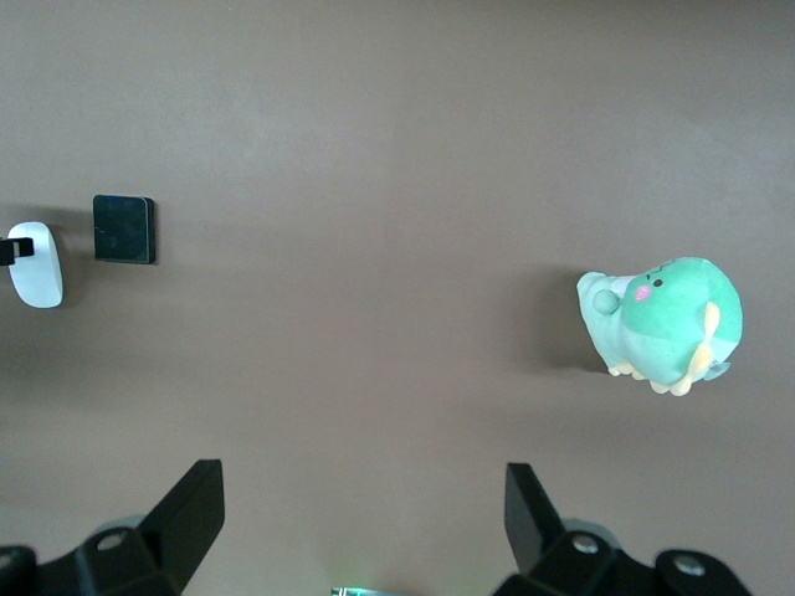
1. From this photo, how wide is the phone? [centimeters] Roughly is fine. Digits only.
8
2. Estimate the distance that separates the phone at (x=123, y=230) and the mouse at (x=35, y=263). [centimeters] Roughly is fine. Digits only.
12
